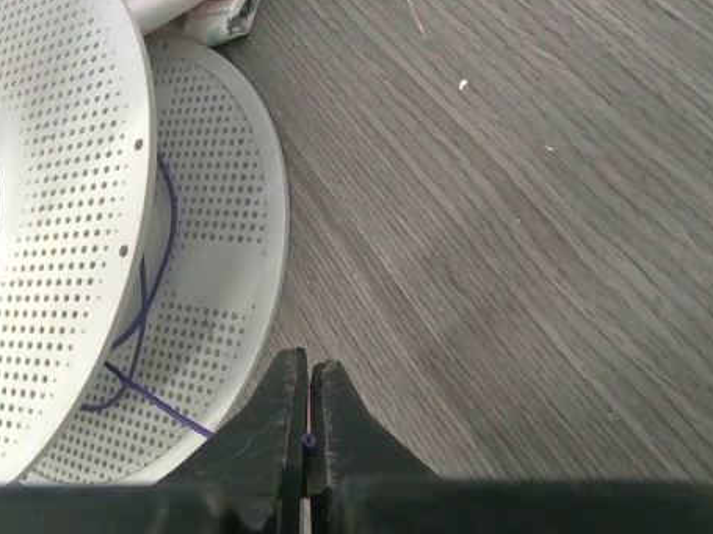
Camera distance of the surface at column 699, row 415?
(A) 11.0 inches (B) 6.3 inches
B
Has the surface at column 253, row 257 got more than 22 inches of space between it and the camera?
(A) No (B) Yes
A
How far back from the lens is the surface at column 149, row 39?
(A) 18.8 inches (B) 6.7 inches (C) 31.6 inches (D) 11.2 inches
D
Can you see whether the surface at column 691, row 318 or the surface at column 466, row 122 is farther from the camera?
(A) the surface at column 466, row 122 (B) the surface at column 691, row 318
A
